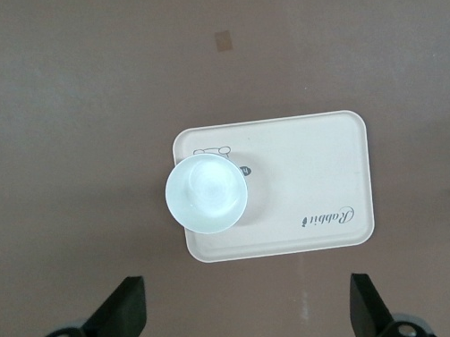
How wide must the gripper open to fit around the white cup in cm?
11.9 cm
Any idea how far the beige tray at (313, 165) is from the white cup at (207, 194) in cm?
17.4 cm
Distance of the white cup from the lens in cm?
54.2 cm
